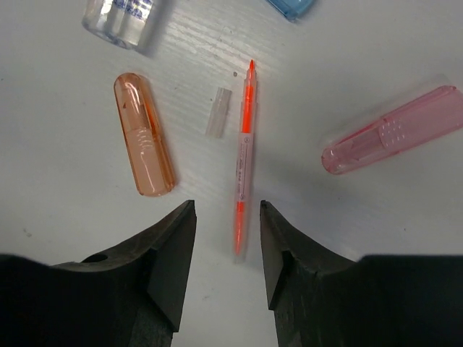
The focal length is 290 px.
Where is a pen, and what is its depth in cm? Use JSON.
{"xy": [248, 106], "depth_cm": 18.2}
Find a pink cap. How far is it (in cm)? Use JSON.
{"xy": [431, 116], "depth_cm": 16.2}
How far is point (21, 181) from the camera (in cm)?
22.8
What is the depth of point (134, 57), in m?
0.187
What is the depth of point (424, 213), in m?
0.191
